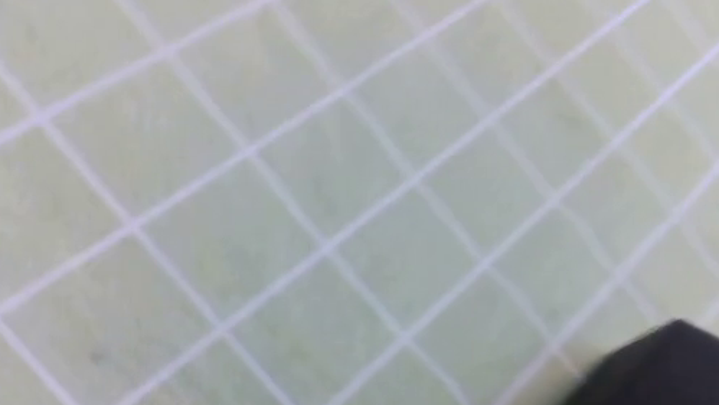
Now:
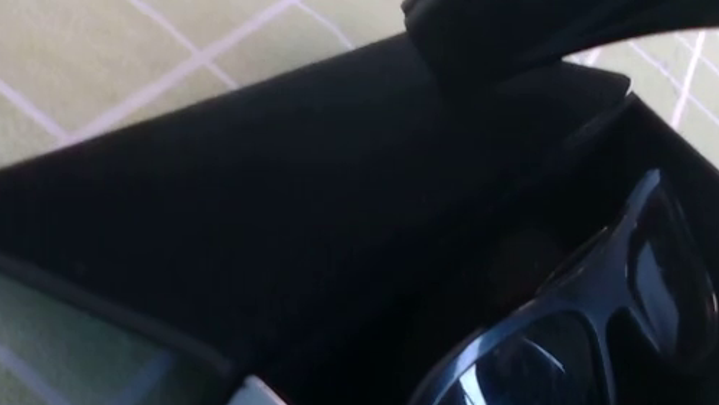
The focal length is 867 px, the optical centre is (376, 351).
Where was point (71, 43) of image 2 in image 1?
[320, 343]
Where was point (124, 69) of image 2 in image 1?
[350, 360]
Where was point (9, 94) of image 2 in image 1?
[278, 394]
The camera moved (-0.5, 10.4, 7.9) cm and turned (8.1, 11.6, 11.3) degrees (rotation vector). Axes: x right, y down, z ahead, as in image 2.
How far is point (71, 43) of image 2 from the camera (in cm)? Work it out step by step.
In image 1: (320, 343)
Lens distortion: small
Corrected for the turn = (320, 343) rotated by (-8.1, -11.6, -11.3) degrees = (150, 497)
Parallax in y = 497 - 43 = 454 px
Pixels from centre = 497 - 351 = 146 px
Depth = (focal length · move down - pixels from centre · move ahead) / parallax = (867 · 10.4 - 146 · 7.9) / 454 = (9016.8 - 1153.4) / 454 = 7863.4 / 454 = 17.3 cm
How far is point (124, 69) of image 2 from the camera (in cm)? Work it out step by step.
In image 1: (350, 360)
Lens distortion: small
Corrected for the turn = (350, 360) rotated by (-8.1, -11.6, -11.3) degrees = (185, 508)
Parallax in y = 508 - 69 = 439 px
Pixels from centre = 508 - 351 = 157 px
Depth = (focal length · move down - pixels from centre · move ahead) / parallax = (867 · 10.4 - 157 · 7.9) / 439 = (9016.8 - 1240.3) / 439 = 7776.5 / 439 = 17.7 cm
